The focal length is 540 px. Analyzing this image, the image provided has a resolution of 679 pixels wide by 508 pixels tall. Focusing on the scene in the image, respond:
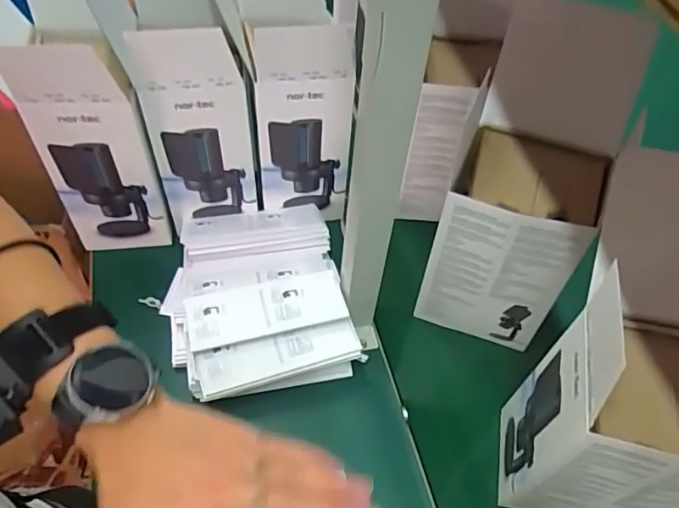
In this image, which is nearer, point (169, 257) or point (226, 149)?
point (226, 149)

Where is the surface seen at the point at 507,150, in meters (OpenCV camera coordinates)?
(0.175, -0.106, 0.576)

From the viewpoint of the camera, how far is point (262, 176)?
2.344 ft

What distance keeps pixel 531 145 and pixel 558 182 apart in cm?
4.8

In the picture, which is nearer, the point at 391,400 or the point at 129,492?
the point at 129,492

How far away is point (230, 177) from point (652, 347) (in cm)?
50.8

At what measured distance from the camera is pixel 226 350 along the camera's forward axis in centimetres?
59.7

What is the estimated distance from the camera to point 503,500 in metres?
0.556

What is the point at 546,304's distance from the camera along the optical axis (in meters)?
0.613

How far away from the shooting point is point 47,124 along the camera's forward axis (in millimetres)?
581

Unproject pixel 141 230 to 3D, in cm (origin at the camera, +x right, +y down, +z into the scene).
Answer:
(-26.3, -2.9, 72.6)

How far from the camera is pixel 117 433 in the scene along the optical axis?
12.45 inches

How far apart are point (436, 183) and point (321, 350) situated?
29.7 centimetres

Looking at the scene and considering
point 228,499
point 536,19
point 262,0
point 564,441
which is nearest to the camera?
point 228,499

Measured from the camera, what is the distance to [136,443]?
316mm

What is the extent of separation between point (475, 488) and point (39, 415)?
2.379ft

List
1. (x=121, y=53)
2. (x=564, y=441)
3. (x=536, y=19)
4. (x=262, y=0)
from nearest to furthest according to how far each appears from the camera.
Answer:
(x=564, y=441) → (x=121, y=53) → (x=536, y=19) → (x=262, y=0)

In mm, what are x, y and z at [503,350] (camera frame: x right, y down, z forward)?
(213, 127, 693)

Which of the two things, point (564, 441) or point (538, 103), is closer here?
point (564, 441)

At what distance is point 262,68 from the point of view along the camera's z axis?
599mm

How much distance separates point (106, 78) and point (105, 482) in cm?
39.1

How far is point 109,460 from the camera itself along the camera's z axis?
0.311 metres

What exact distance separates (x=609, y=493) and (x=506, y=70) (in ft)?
1.604
